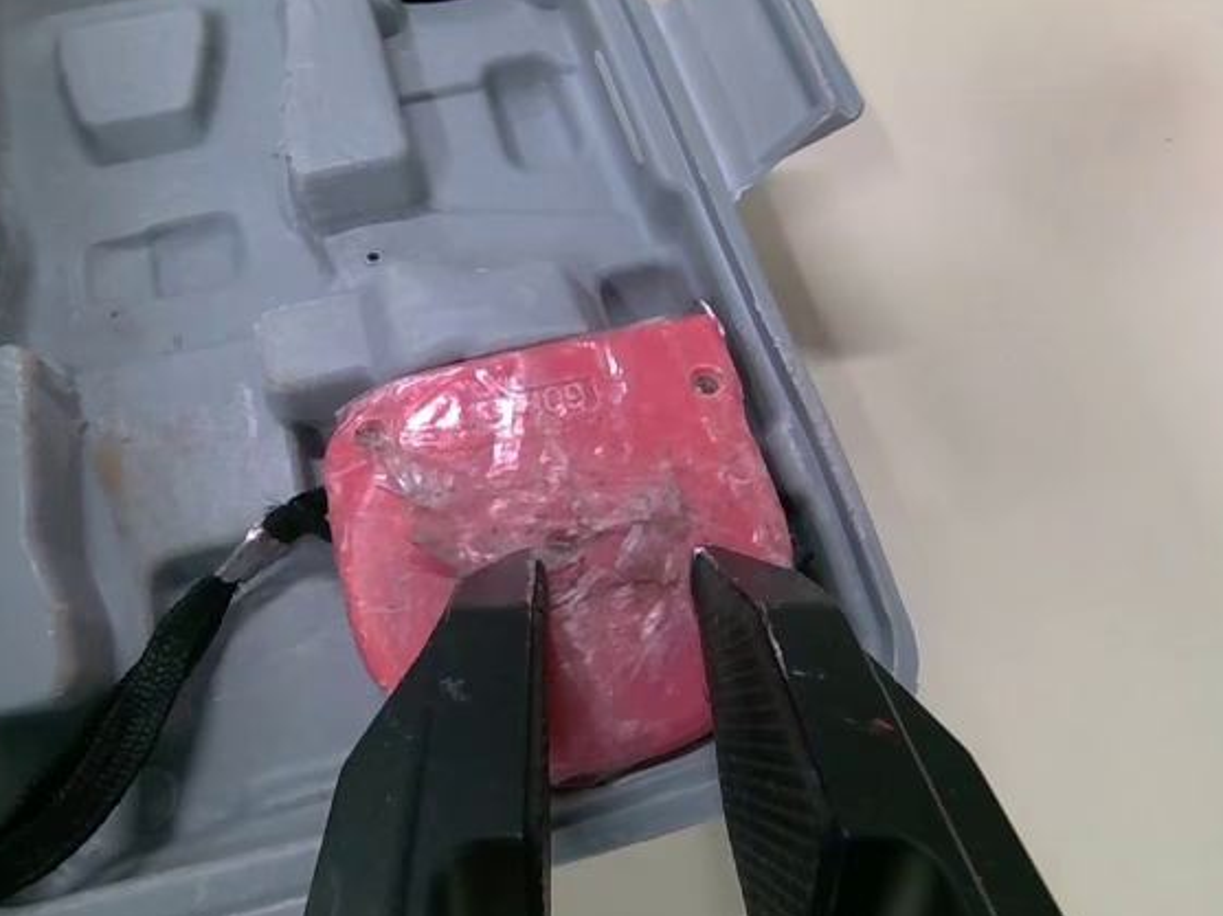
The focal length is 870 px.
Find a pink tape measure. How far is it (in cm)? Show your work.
Position in the image: (543, 477)
Edge pixels: (510, 349), (622, 772)
Span in the image = sqrt((622 - 510)**2 + (772 - 349)**2) = 438 px
Real span ~ 5.3 cm
Depth = focal length * real span / span in the image = 870 * 5.3 / 438 = 10.5 cm
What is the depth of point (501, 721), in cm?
6.7
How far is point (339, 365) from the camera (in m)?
0.120
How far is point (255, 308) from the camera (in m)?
0.128
